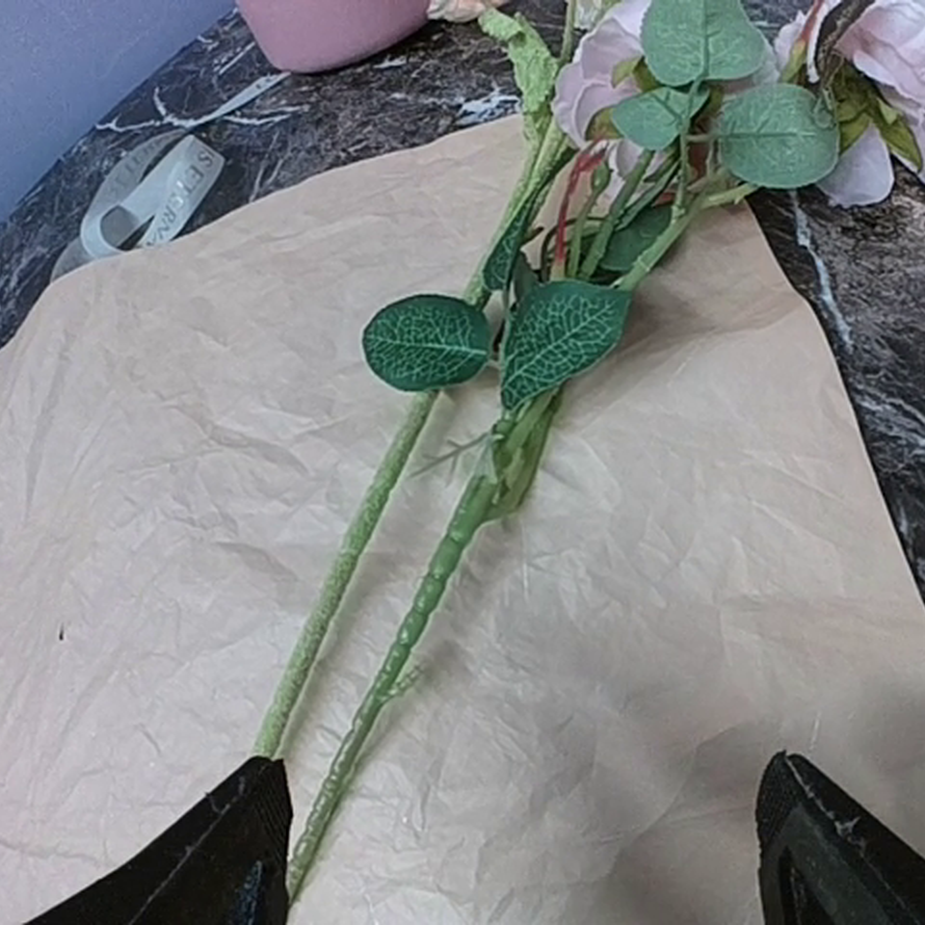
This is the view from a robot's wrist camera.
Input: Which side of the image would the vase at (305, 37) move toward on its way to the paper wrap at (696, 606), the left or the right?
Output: right
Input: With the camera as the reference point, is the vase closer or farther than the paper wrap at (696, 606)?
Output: farther
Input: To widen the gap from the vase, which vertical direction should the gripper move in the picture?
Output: down
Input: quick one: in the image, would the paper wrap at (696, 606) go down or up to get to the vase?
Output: up
